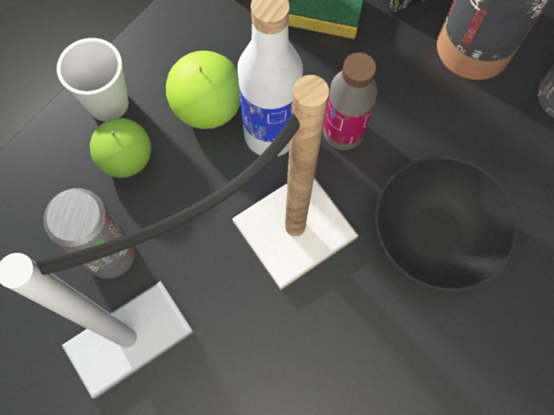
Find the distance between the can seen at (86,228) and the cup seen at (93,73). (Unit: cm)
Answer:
about 24 centimetres
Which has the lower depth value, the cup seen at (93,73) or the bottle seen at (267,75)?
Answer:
the bottle
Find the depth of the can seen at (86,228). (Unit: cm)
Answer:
about 55 centimetres
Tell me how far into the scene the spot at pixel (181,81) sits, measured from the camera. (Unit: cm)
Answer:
about 66 centimetres
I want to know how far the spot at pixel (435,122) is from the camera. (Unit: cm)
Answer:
about 73 centimetres
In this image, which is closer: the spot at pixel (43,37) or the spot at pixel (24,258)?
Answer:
the spot at pixel (24,258)
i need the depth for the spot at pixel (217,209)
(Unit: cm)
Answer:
about 69 centimetres
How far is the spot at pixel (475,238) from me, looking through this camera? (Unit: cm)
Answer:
about 68 centimetres
